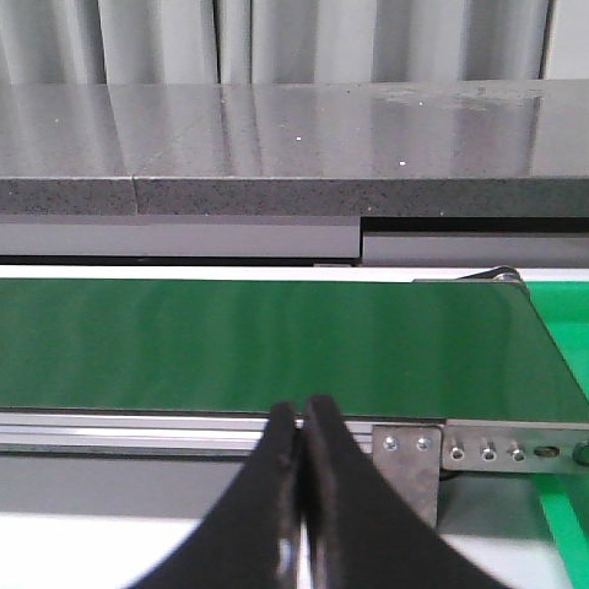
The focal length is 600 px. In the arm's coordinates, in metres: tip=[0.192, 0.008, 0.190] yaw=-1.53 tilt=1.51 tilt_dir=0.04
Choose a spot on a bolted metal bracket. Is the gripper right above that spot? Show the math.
Bolted metal bracket: pixel (405, 450)
Where the gripper would land: below the image
Error right in the image ≈ 0.047 m
Error up in the image ≈ 0.143 m
Image right, in the arm's axes = (cos(yaw), sin(yaw)) = (cos(-1.53), sin(-1.53)) = (0.041, -0.999)
Image up, in the arm's axes = (-sin(yaw), cos(yaw)) = (0.999, 0.041)
Move = error right · image right + error up · image up = 0.047 · (0.041, -0.999) + 0.143 · (0.999, 0.041) = (0.145, -0.041) m
Target = tip + move = (0.192, 0.008) + (0.145, -0.041) = (0.337, -0.033) m
Length of the move = √(0.145² + (-0.041)²) = 0.151 m
Lined up (within 0.02 m)? 0.151 ≥ 0.02, so no
